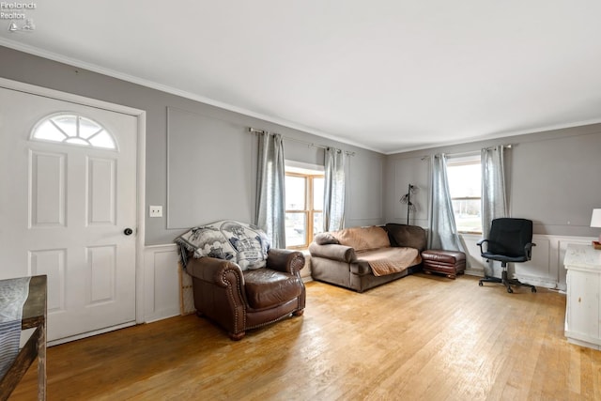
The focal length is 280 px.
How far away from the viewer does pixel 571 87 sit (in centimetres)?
287

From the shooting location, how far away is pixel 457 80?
8.99 feet

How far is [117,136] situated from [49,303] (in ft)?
5.19

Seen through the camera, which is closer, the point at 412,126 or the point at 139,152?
the point at 139,152

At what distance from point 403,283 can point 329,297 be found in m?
1.44

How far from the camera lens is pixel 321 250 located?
4.34 metres

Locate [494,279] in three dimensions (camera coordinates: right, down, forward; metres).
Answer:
(2.97, 1.21, 4.25)

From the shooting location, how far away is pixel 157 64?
2529 mm

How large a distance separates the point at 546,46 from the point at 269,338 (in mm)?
3305

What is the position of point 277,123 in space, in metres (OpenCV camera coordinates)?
(-0.34, -1.13, 4.07)

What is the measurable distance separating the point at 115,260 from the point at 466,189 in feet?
18.2

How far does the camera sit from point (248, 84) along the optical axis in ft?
9.57

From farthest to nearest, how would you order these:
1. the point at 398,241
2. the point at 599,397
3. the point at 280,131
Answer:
1. the point at 398,241
2. the point at 280,131
3. the point at 599,397

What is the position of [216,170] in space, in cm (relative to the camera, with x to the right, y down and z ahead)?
(-103, -37, 341)

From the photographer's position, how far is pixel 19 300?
122cm

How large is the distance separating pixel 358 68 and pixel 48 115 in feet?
8.97

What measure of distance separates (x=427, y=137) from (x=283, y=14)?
3935 mm

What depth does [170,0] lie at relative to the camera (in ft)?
5.68

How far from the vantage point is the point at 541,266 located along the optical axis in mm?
4258

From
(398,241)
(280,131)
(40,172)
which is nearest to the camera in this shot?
(40,172)

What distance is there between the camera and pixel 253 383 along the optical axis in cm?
189

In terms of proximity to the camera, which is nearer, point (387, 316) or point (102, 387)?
point (102, 387)

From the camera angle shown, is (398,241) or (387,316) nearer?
(387,316)
